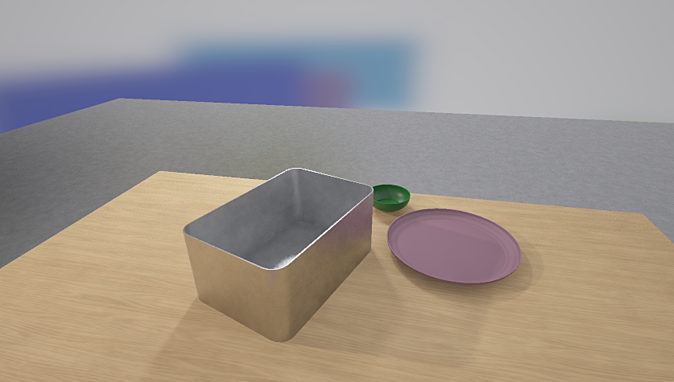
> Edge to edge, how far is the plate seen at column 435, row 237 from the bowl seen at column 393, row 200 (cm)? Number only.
2.2
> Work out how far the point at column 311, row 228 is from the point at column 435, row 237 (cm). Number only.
25.3
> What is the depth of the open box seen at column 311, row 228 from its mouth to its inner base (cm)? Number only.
12.6
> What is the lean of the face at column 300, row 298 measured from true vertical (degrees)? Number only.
0
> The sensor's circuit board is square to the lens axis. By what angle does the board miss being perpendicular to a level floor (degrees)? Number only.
27
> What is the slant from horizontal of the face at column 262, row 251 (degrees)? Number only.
0
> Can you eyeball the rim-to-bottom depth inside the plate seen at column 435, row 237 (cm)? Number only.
1.6
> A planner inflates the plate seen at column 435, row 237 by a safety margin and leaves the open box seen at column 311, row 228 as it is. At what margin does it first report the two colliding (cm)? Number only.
2.9
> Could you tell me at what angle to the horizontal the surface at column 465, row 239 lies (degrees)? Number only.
0
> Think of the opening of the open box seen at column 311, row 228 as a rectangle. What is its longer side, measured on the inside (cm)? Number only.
27.8
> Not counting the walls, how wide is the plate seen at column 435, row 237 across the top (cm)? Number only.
24.1
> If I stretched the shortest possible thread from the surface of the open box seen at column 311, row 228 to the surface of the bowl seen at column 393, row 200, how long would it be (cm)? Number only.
10.2
